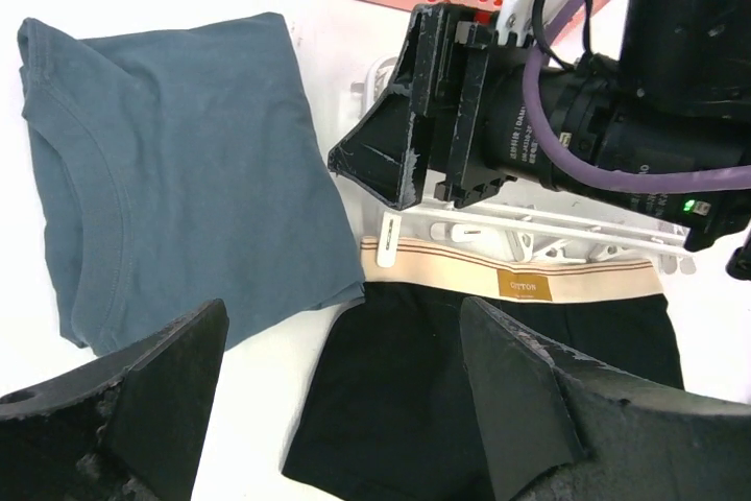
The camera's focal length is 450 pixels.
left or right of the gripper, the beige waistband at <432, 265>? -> Right.
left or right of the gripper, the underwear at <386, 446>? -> Right.
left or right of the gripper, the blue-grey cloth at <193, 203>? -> Left.
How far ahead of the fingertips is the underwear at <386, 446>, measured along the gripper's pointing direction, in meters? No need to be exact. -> 0.02 m.
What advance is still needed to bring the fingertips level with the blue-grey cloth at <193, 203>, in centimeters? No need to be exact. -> 15 cm.
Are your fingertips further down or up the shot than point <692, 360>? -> Up.
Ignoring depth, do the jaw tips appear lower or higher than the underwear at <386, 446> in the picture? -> Higher.
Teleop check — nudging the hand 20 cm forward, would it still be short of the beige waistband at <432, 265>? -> No.
